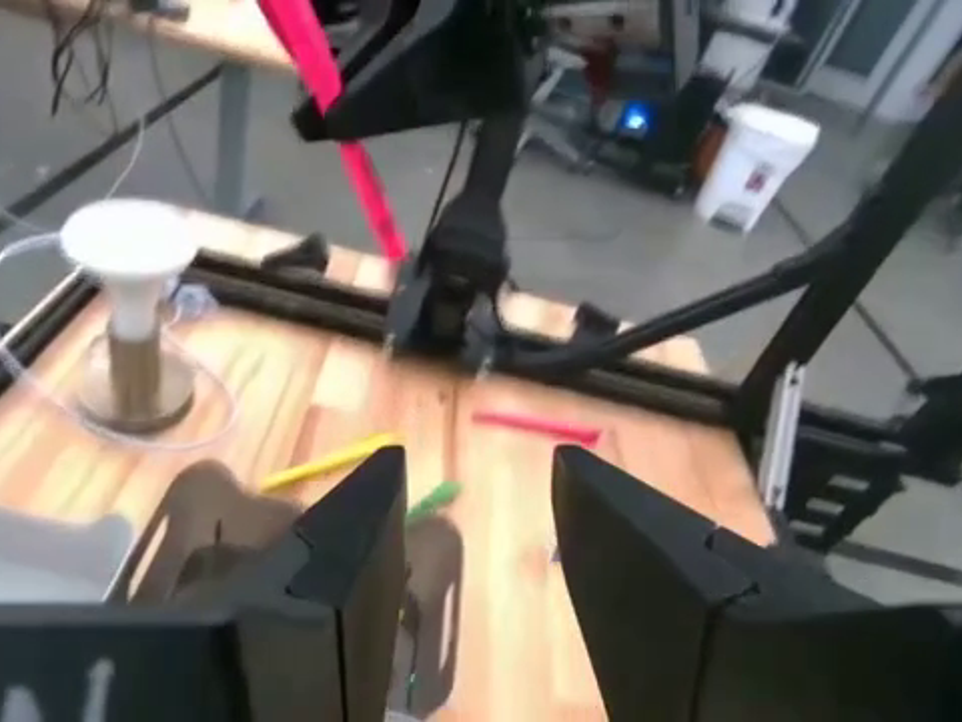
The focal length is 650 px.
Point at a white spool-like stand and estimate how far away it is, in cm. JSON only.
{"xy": [129, 243], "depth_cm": 46.9}
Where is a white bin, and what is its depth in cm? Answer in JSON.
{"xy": [770, 141], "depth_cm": 353.1}
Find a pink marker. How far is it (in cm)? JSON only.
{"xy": [512, 420], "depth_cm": 67.4}
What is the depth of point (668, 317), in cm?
67.7
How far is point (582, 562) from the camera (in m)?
0.09
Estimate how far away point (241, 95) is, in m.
2.18
